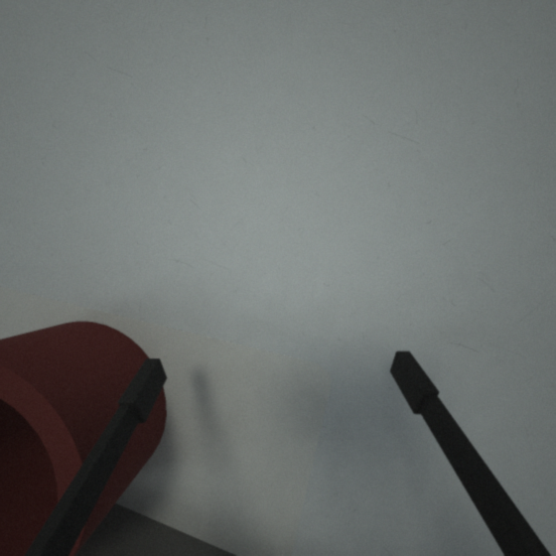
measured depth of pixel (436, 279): 0.11 meters
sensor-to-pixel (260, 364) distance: 0.12 meters
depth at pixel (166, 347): 0.12 meters
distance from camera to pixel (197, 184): 0.12 meters
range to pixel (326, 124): 0.11 meters
